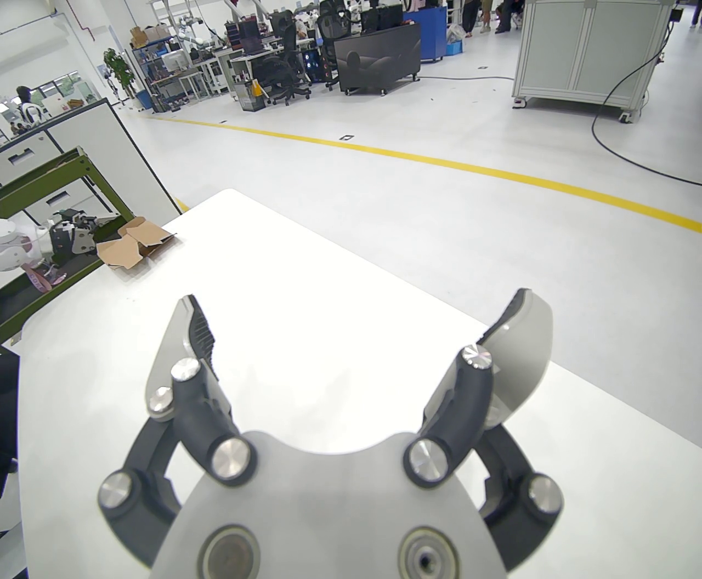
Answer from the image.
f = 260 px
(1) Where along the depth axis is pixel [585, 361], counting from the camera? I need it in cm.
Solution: 81.0 cm.
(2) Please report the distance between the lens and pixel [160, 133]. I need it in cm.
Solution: 281.5 cm.
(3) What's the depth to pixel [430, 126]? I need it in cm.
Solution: 242.7 cm.
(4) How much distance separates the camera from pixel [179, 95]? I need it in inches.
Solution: 116.6 in.
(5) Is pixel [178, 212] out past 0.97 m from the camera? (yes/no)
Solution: Yes.
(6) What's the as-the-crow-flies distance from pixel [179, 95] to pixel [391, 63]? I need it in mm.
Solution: 2545 mm.
